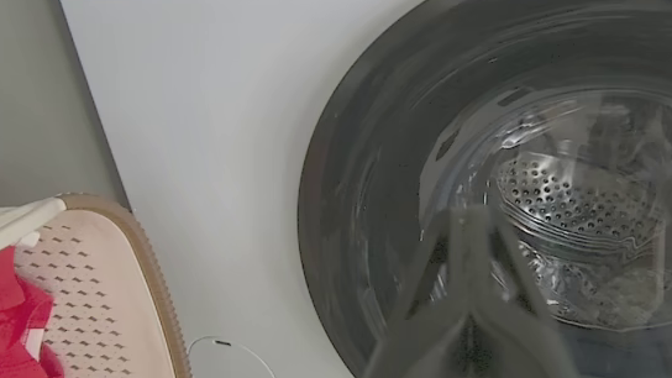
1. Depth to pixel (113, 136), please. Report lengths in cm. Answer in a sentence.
Along the camera's viewing axis, pixel (113, 136) is 57.9 cm out.
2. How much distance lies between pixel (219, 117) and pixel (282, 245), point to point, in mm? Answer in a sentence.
As the crow flies, pixel (219, 117) to pixel (282, 245) is 122 mm.
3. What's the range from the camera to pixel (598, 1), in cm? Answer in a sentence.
Looking through the camera, pixel (598, 1) is about 32.6 cm away.
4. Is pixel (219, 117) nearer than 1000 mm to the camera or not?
Yes
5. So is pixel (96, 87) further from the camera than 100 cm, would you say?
No
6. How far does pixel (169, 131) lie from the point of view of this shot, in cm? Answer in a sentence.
In camera coordinates, pixel (169, 131) has a depth of 55.1 cm.
